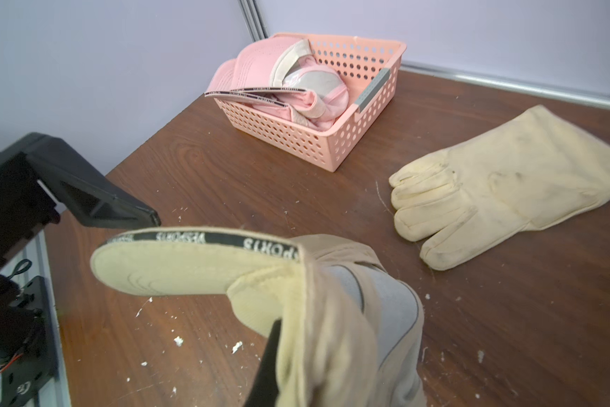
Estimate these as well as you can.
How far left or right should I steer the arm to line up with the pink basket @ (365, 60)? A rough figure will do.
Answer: right by 6 inches
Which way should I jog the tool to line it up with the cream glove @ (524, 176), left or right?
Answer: right
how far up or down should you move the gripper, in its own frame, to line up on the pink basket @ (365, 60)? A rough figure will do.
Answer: up by 4 inches
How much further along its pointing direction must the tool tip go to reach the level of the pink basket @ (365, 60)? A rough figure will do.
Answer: 16 inches
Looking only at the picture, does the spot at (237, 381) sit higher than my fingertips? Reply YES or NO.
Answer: NO
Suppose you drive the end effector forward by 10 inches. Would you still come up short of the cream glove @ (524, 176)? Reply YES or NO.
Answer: NO
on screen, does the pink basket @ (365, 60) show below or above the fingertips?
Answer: above
